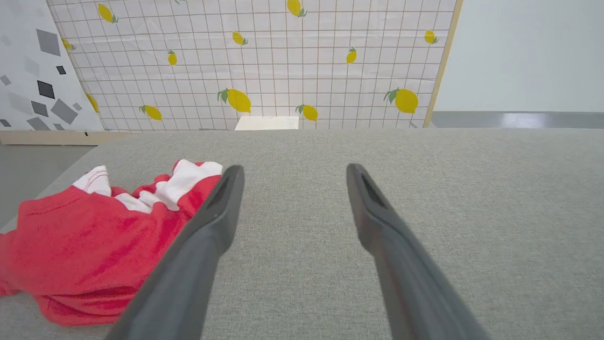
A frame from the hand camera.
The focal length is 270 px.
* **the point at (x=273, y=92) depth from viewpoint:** 0.892 metres.
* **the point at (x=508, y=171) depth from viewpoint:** 0.344 metres.
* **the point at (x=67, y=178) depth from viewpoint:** 0.365 metres.
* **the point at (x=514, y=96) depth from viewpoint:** 1.080 metres.
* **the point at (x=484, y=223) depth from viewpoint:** 0.273 metres.
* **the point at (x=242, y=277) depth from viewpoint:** 0.228 metres.
